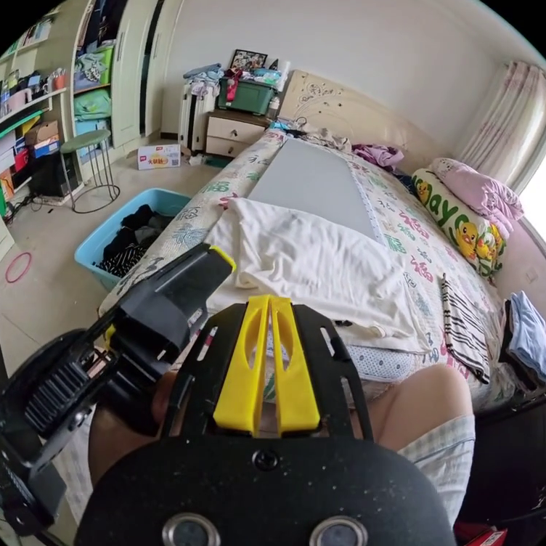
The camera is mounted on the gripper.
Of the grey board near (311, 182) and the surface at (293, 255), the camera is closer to the surface at (293, 255).
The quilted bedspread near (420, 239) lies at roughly 85 centimetres from the camera.
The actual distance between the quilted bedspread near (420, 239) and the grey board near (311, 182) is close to 58 centimetres.
